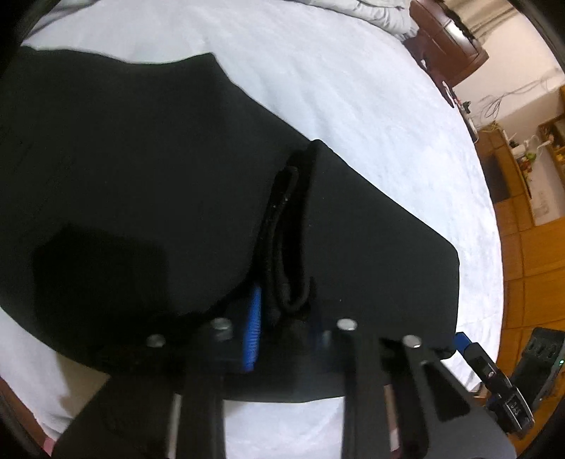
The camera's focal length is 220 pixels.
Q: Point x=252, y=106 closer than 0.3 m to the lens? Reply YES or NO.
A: YES
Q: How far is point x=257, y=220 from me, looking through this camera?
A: roughly 0.130 m
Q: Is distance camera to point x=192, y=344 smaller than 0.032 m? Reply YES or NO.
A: NO
